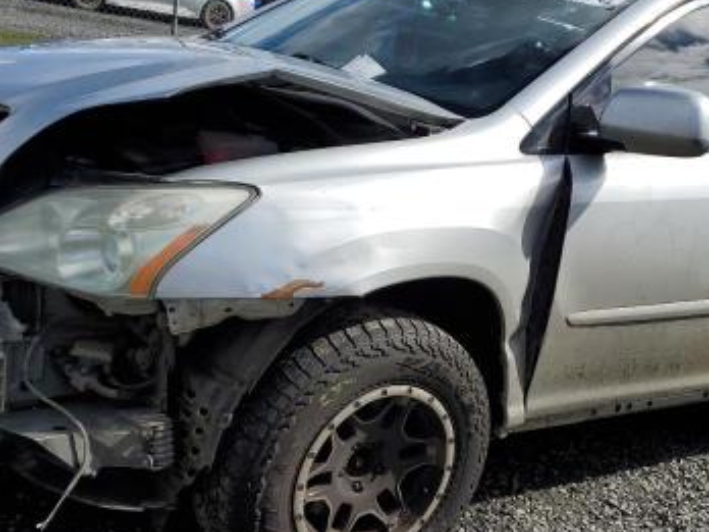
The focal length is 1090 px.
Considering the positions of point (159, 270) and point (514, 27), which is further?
point (514, 27)

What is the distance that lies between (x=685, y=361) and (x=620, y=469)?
712mm

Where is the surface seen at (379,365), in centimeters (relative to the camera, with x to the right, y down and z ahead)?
(6, 25, 274)

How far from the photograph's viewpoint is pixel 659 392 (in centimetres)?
360

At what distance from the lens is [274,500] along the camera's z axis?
8.77 feet

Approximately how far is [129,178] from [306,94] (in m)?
0.50

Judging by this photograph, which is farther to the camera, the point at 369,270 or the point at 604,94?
the point at 604,94

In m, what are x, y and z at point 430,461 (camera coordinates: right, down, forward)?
(0.21, 0.54, 2.98)

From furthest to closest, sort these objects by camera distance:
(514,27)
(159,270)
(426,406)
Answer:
(514,27)
(426,406)
(159,270)

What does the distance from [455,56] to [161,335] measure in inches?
54.9

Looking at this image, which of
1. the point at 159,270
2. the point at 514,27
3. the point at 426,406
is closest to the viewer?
the point at 159,270

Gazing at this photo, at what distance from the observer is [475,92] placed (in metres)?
3.21

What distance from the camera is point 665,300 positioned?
338 centimetres

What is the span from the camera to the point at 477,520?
3547 mm

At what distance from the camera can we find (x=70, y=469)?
2.53 metres

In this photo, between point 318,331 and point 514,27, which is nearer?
point 318,331

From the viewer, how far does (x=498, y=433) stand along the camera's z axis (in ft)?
10.5

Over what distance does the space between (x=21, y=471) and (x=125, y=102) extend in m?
0.89

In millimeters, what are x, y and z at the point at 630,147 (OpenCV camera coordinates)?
(770, -330, 3014)

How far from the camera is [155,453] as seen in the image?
2.59 m

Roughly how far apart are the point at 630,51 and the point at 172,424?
1781 millimetres

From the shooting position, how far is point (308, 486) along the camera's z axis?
2794 millimetres

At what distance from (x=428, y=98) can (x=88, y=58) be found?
96cm
